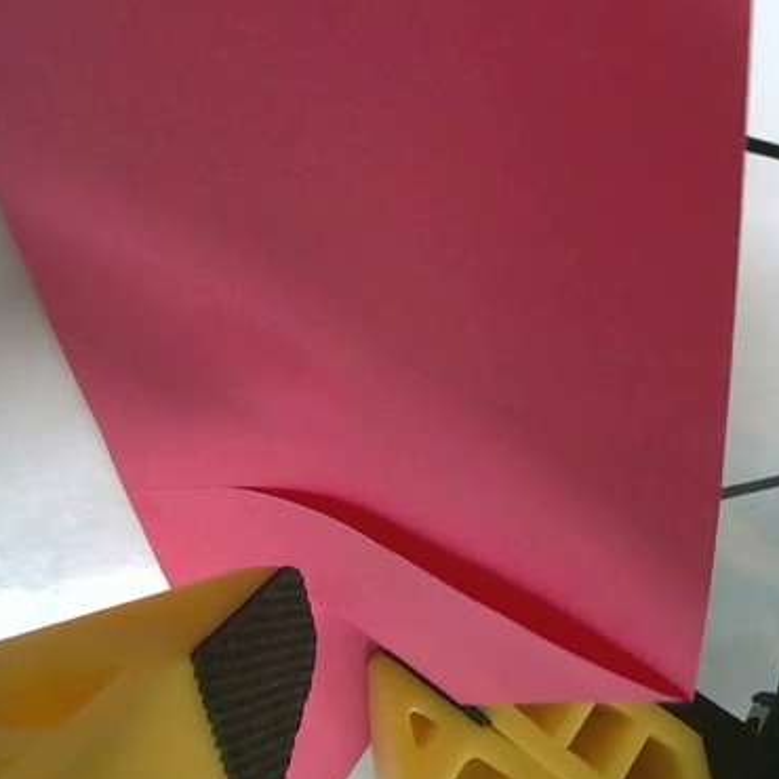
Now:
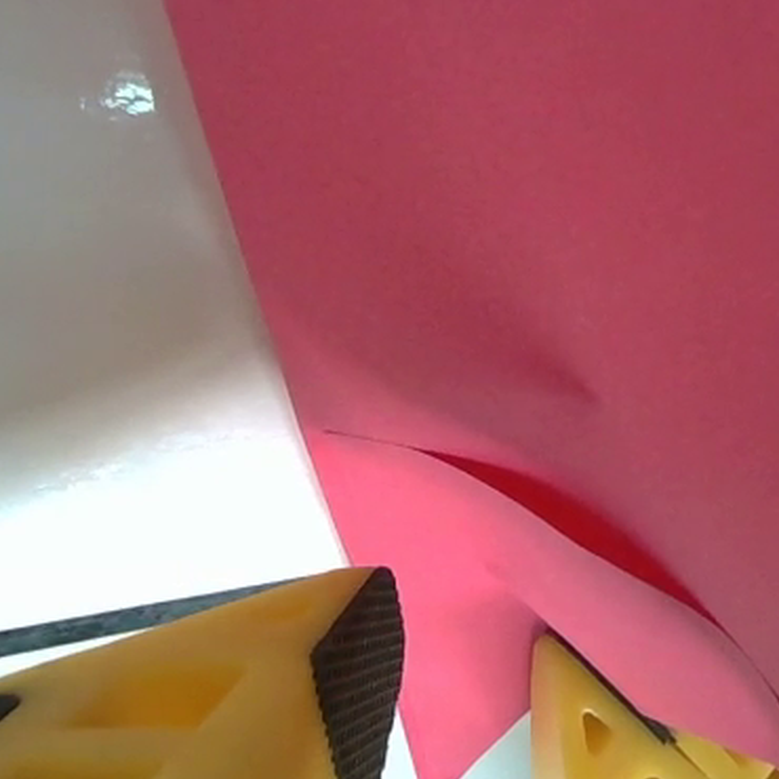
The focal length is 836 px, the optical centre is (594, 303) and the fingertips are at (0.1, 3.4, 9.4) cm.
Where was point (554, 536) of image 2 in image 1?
[371, 553]
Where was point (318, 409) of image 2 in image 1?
[141, 469]
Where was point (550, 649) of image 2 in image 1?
[380, 665]
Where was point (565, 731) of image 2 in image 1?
[395, 732]
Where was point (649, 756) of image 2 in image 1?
[469, 740]
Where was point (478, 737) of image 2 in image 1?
[331, 767]
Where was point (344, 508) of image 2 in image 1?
[175, 562]
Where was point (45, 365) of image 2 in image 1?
out of view
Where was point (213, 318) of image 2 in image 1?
[26, 390]
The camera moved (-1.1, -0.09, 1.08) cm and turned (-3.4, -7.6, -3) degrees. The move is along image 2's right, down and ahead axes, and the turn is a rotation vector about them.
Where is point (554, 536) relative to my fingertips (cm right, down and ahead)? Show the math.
Match in image 1: (371, 553)
Lens distortion: small
Without the rotation = (371, 553) rotated by (3.4, 7.6, 3) degrees = (478, 485)
Shift in x = 478 - 554 = -76 px
Pixels from centre = 478 - 594 = -116 px
Depth = (focal length × move right - pixels from centre × move ahead) / shift = (836 × (-1.1) - (-116) × 1.08) / (-76) = (-919.6 - (-125.28)) / (-76) = -794.32 / (-76) = 10.5 cm
Right of the camera = (x - centre x) × depth / focal length = (554 - 594) × 10.5 / 836 = -0.5 cm
Down from the camera = (y - centre y) × depth / focal length = (536 - 303) × 10.5 / 836 = 2.9 cm
Offset = (right, down, depth) - fingertips = (-0.5, 2.9, 10.5) - (0.1, 3.4, 9.4) = (-0.6, -0.5, 1.1) cm
Between the fingers? maybe
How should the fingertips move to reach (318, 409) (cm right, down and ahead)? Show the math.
Match in image 1: (141, 469)
Lens distortion: small
Without the rotation = (141, 469) rotated by (3.4, 7.6, 3) degrees = (273, 390)
Shift in x = 273 - 318 = -45 px
Pixels from centre = 273 - 594 = -321 px
Depth = (focal length × move right - pixels from centre × move ahead) / shift = (836 × (-1.1) - (-321) × 1.08) / (-45) = (-919.6 - (-346.68)) / (-45) = -572.92 / (-45) = 12.7 cm
Right of the camera = (x - centre x) × depth / focal length = (318 - 594) × 12.7 / 836 = -4.2 cm
Down from the camera = (y - centre y) × depth / focal length = (409 - 303) × 12.7 / 836 = 1.6 cm
Offset = (right, down, depth) - fingertips = (-4.2, 1.6, 12.7) - (0.1, 3.4, 9.4) = (-4.3, -1.8, 3.3) cm
Between the fingers? no
